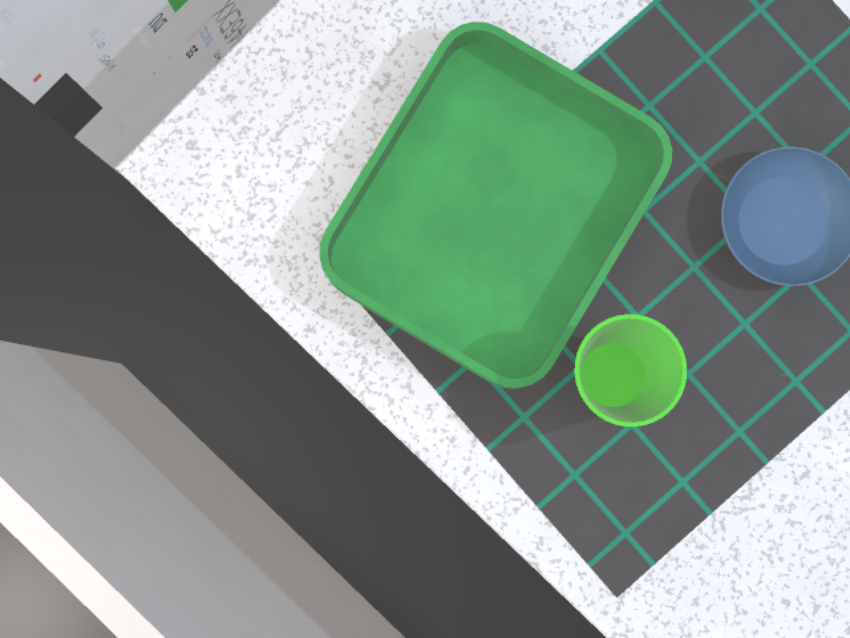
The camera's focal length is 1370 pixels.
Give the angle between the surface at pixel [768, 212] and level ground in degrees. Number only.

0

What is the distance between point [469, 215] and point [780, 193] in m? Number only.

0.242

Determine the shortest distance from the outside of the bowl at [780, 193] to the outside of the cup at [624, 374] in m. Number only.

0.094

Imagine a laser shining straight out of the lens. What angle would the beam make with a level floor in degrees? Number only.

86

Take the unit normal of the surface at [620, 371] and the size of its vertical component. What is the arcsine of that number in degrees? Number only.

90

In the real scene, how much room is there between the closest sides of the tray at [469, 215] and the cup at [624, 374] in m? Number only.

0.013

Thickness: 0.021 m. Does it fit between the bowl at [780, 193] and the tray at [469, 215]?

Yes

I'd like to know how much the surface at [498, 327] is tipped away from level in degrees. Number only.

0

